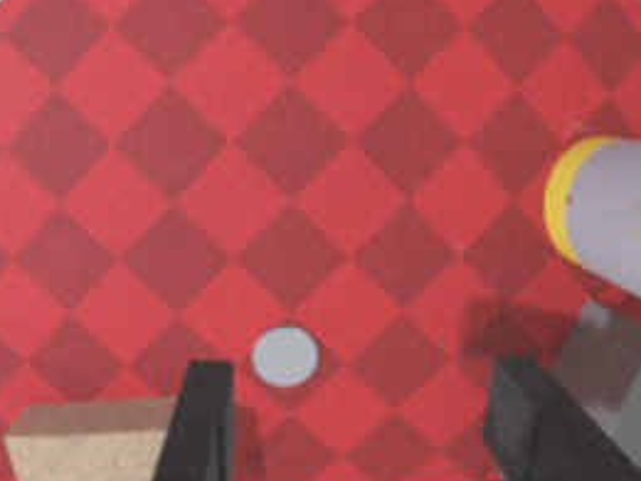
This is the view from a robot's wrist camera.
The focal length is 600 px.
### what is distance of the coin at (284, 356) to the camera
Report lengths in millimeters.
197 millimeters.

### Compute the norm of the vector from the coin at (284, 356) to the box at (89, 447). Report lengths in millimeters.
71 millimeters.

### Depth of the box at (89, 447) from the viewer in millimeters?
173 millimeters.

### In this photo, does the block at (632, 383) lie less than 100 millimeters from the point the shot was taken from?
Nope.

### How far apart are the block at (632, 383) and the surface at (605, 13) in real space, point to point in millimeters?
124 millimeters.

